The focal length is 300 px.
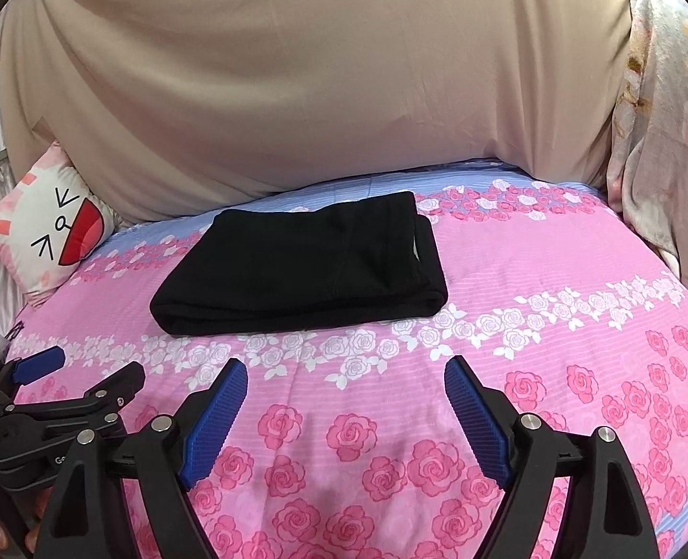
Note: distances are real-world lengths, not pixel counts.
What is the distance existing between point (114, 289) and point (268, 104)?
1.404 ft

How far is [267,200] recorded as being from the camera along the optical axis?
581mm

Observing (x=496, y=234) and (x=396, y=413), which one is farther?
(x=496, y=234)

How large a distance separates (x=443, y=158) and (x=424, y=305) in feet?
1.228

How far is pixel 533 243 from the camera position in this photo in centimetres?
32.9

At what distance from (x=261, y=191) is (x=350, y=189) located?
0.607 ft

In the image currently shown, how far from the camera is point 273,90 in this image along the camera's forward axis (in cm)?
37.9

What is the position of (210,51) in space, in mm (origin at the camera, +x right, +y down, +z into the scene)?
(-211, -357, 322)

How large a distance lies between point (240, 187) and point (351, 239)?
0.364m

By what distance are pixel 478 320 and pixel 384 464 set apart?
15.4 cm

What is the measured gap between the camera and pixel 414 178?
20.72 inches

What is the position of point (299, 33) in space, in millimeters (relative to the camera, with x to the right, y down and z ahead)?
(-66, -355, 311)

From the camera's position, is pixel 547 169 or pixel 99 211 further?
pixel 99 211

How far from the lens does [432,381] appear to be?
0.209 meters

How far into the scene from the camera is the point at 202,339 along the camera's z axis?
11.17 inches

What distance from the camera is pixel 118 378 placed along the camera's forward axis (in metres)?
0.123

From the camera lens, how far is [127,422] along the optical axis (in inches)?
8.10

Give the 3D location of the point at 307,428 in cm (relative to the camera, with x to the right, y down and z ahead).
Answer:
(-2.7, 10.8, 19.3)

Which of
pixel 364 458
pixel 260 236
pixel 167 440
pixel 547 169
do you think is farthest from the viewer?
pixel 547 169

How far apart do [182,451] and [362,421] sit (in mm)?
153

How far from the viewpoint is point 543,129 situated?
38.5 centimetres

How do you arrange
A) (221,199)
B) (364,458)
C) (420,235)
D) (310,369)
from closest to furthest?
1. (364,458)
2. (310,369)
3. (420,235)
4. (221,199)

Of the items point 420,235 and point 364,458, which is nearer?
point 364,458
